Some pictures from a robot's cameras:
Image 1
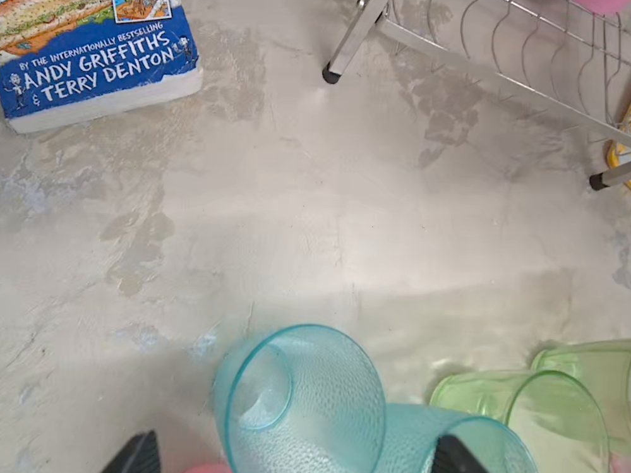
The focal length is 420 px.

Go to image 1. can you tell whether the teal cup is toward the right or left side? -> Right.
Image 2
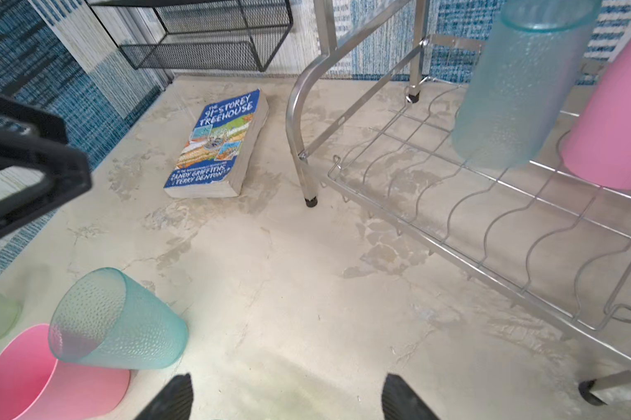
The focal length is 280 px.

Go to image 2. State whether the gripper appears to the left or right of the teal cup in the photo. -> Right.
